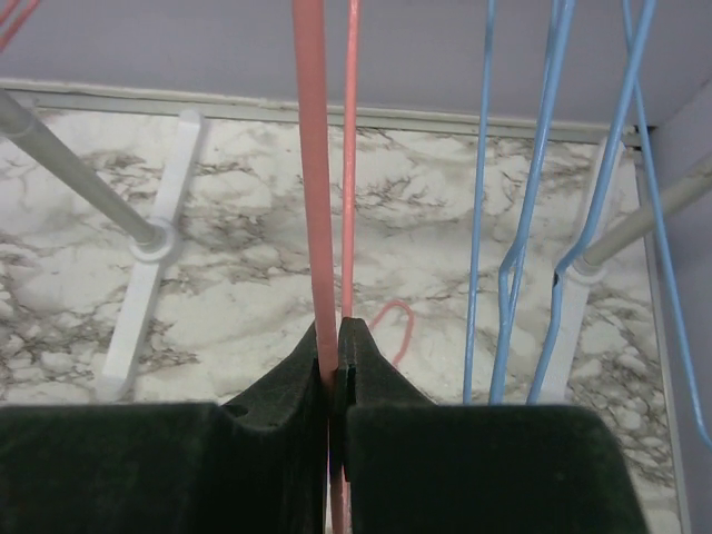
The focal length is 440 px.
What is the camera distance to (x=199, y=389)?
502mm

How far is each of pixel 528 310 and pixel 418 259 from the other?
0.149 meters

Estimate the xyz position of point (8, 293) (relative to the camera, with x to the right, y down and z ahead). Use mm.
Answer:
(-425, 29, 525)

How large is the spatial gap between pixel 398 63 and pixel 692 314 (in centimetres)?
47.6

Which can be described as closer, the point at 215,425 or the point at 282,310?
the point at 215,425

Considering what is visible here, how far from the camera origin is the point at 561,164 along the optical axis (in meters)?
0.597

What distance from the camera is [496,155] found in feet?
1.962

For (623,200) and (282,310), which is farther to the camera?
(623,200)

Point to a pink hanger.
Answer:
(315, 167)

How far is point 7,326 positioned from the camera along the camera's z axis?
51.4 cm

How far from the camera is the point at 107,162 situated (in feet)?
1.891

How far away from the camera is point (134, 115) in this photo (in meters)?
0.599

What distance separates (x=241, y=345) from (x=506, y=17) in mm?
470

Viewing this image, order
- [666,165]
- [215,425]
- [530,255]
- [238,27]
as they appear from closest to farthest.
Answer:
[215,425], [238,27], [530,255], [666,165]

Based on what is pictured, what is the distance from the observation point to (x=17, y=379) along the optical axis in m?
0.498

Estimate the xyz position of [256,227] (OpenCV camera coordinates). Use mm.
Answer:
(-129, -53, 558)

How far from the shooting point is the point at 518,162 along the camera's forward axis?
0.596 metres

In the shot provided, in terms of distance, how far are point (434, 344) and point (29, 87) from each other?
0.654m
